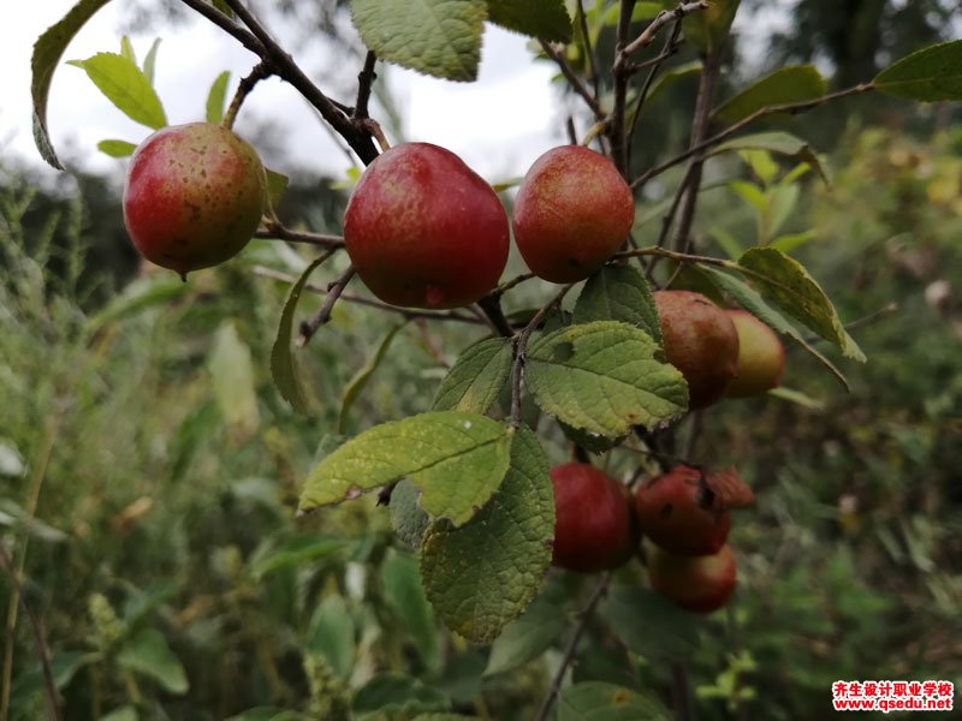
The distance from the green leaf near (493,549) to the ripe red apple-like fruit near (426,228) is 0.062 m.
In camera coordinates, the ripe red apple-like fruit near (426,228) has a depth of 0.176 m.
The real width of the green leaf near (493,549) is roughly 0.022 m.
